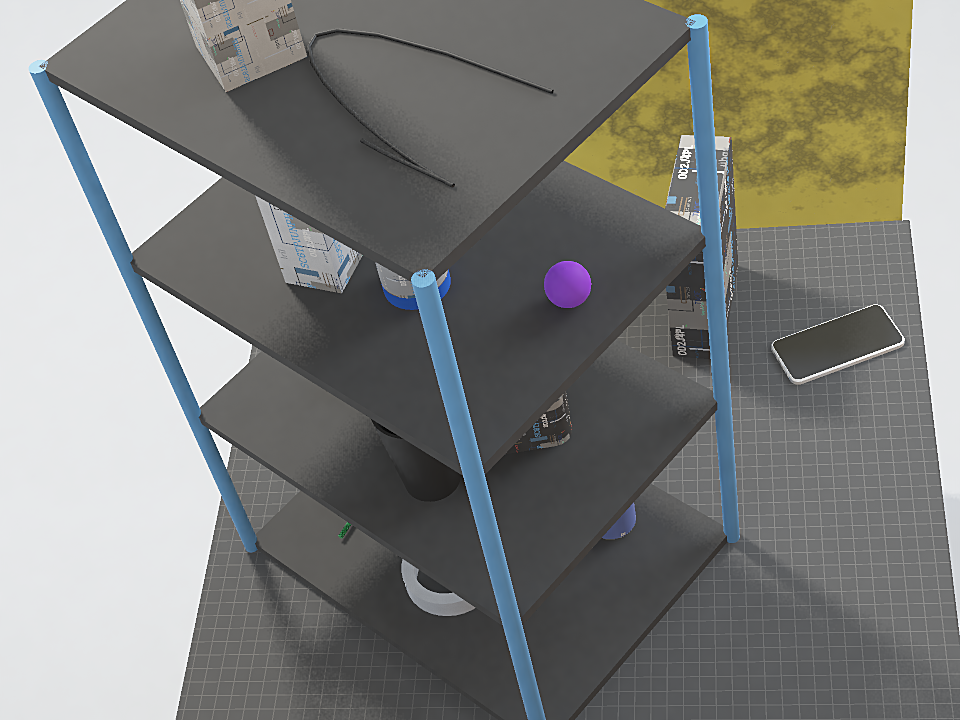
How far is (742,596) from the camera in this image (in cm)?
180.2

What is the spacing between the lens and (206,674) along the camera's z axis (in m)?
1.839

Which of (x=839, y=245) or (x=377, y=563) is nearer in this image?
(x=377, y=563)

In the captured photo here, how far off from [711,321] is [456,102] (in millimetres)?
391

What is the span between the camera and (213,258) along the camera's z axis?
1.564 metres

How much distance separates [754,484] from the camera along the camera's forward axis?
189.1 centimetres

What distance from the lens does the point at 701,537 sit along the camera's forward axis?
184.2cm

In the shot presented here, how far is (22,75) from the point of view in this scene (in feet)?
12.758

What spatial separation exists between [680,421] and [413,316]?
0.320 metres

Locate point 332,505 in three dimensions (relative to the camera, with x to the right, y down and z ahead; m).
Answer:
(-0.142, 0.140, 1.654)

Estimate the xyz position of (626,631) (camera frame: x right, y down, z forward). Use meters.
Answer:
(0.152, 0.281, 1.782)

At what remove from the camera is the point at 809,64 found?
7.029 ft

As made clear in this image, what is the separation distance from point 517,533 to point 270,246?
349mm

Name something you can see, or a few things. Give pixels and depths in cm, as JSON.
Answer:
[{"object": "ball", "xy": [567, 284], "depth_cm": 143.1}]

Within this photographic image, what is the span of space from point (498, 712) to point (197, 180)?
2.059 m

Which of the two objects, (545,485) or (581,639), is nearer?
(545,485)

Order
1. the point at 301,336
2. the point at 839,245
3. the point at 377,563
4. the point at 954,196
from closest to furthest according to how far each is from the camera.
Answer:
the point at 301,336, the point at 377,563, the point at 839,245, the point at 954,196

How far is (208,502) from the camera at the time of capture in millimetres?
3024
